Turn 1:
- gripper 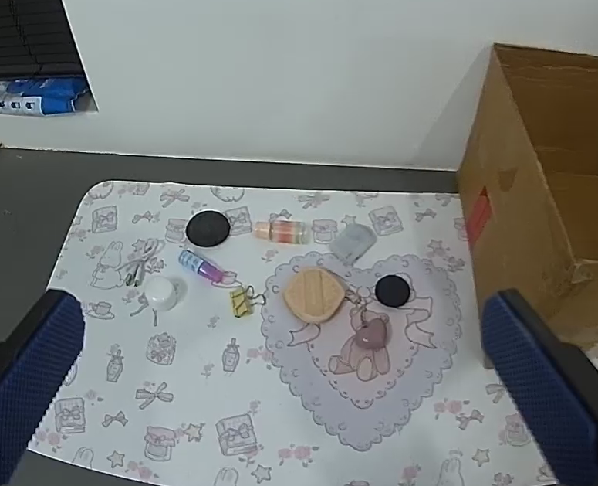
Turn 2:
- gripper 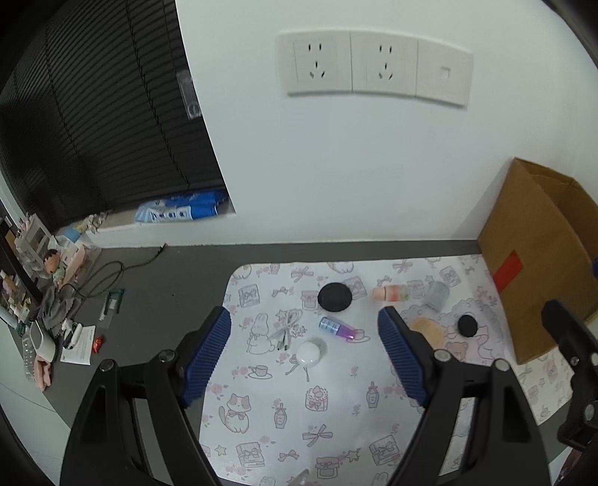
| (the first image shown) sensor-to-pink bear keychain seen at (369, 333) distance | 20.3in |
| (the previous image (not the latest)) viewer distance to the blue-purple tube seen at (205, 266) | 21.5in |
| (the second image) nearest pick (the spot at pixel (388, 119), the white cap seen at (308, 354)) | the spot at pixel (388, 119) |
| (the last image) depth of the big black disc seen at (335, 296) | 14.0in |
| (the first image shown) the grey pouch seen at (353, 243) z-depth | 22.3in |
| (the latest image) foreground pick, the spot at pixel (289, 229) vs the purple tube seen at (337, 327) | the purple tube seen at (337, 327) |
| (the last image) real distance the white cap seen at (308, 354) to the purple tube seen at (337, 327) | 2.2in |
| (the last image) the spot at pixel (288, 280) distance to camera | 15.9in |
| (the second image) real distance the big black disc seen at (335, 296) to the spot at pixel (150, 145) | 17.2in |
